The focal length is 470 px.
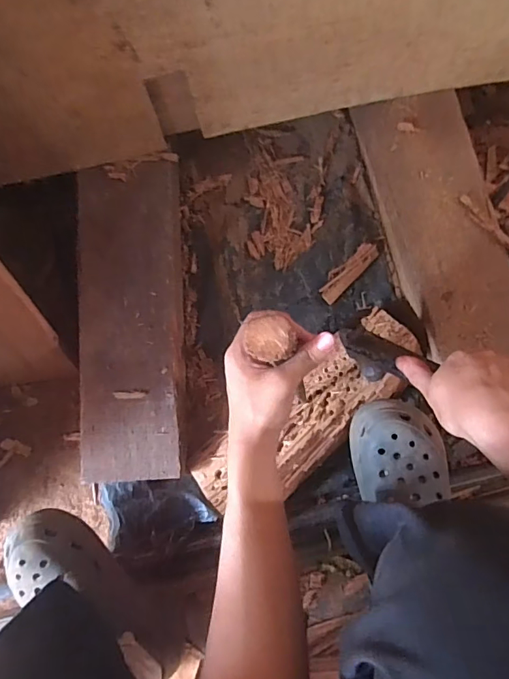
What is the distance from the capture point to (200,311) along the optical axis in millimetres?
625

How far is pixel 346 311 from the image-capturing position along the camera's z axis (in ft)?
2.05

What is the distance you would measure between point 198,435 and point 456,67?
0.55 metres

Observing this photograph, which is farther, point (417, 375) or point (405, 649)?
point (417, 375)

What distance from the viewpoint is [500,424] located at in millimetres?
321

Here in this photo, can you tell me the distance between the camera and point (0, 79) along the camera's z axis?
442 mm

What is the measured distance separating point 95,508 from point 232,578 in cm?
35.6

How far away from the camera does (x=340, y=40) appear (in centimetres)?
48.2

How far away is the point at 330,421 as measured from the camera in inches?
21.78

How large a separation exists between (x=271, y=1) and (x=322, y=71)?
0.11m

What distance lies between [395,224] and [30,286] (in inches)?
19.41

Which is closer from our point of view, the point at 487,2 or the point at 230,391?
the point at 230,391

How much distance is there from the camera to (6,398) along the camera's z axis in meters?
0.65

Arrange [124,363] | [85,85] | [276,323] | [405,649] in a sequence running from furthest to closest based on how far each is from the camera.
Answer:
[124,363] > [85,85] > [276,323] > [405,649]

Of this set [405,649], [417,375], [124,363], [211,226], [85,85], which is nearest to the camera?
[405,649]

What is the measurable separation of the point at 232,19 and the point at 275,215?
0.803 feet

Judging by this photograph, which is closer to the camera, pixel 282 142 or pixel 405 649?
pixel 405 649

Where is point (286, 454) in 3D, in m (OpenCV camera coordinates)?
(0.036, 0.133, 0.545)

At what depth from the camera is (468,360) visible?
38.6cm

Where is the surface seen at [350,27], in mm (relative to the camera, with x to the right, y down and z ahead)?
(95, -311, 471)

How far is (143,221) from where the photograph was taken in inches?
22.56

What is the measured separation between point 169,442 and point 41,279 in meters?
0.30

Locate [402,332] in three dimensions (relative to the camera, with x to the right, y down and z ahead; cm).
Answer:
(17.6, -0.8, 56.4)
